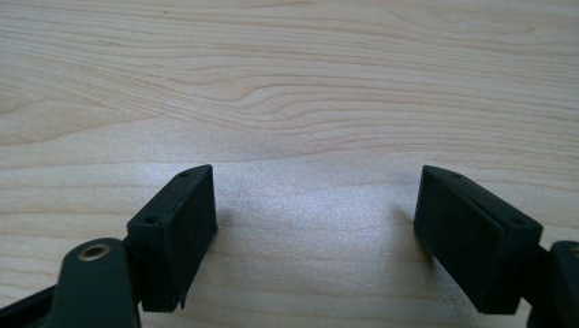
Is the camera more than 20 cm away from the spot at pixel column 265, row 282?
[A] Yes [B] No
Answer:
B
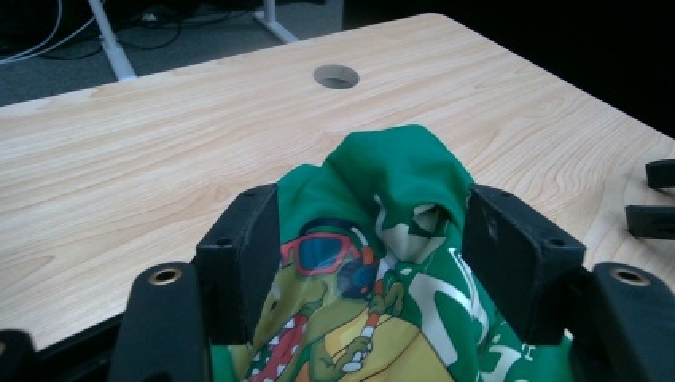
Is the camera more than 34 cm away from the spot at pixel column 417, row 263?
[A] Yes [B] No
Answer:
B
